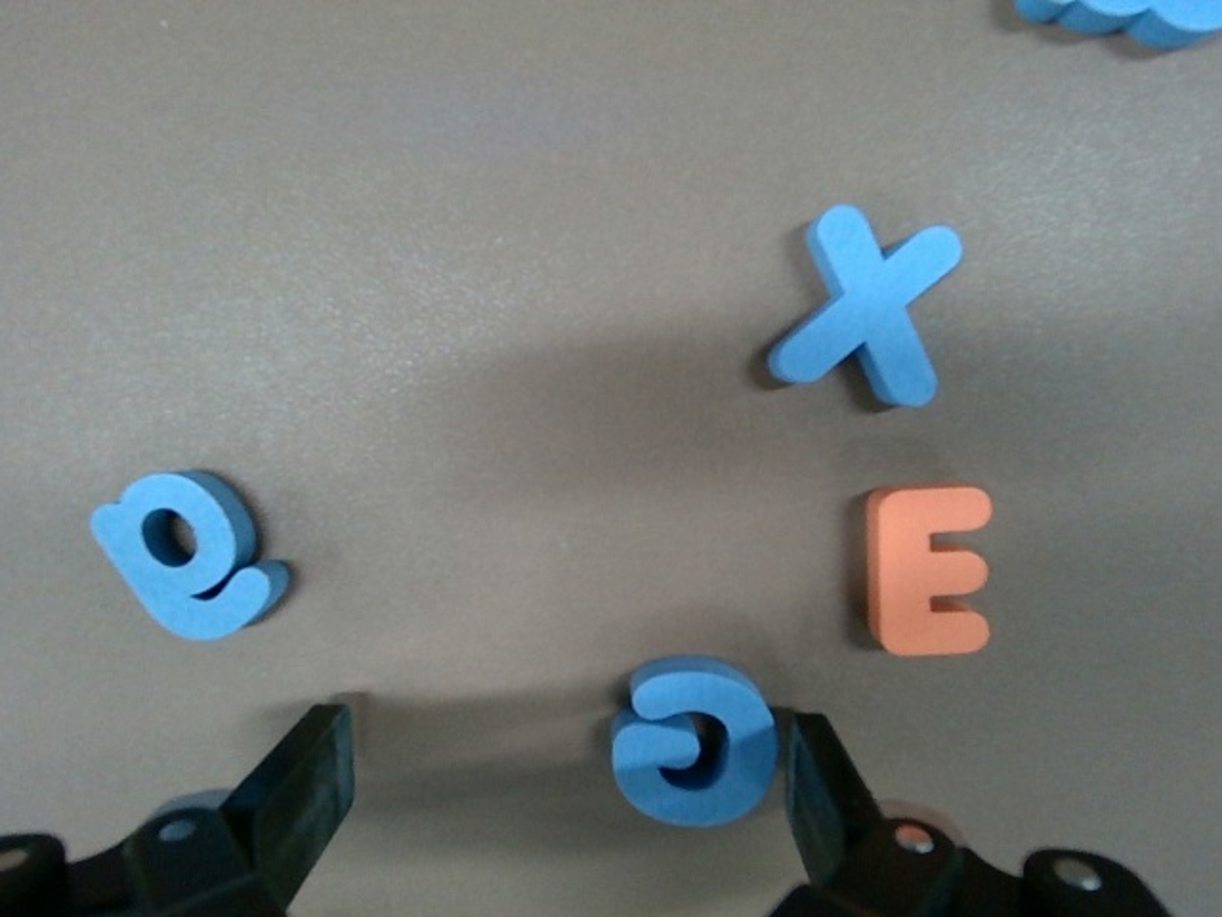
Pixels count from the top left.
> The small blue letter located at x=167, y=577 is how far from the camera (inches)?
approx. 5.4 in
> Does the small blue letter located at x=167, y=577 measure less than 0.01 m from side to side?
no
